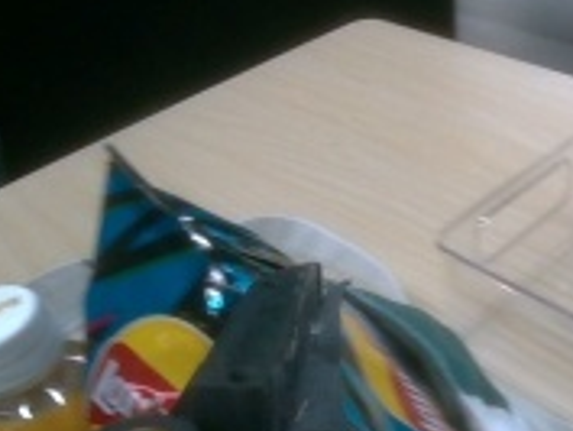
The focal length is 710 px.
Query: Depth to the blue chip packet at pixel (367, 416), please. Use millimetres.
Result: approx. 151 millimetres
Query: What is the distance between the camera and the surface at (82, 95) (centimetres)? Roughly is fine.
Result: approx. 146 centimetres
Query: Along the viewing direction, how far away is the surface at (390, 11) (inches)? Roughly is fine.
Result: approx. 65 inches
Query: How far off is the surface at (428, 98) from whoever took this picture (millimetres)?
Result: approx. 621 millimetres
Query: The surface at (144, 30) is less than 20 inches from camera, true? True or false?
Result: false
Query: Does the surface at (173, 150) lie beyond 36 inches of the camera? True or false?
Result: false
